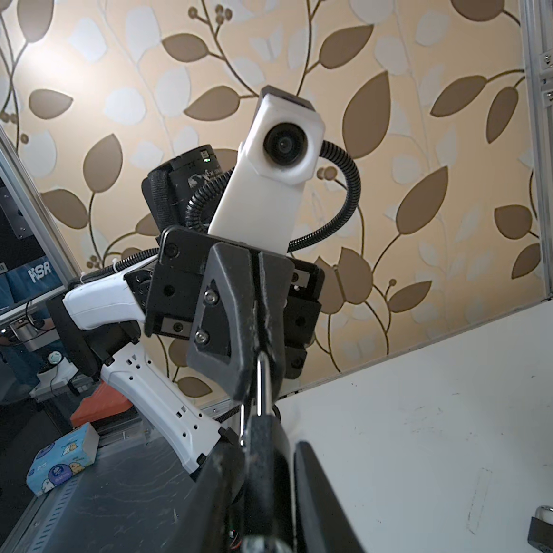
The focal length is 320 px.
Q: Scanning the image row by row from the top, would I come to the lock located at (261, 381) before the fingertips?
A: Yes.
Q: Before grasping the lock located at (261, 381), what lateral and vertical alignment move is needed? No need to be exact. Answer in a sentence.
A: Lining up the fingers on the lock located at (261, 381) means moving them 0 cm to the right and 1 cm up.
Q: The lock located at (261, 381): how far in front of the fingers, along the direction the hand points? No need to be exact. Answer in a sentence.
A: The forward offset of the lock located at (261, 381) from the gripper's fingertips along the approach axis is 2 cm.
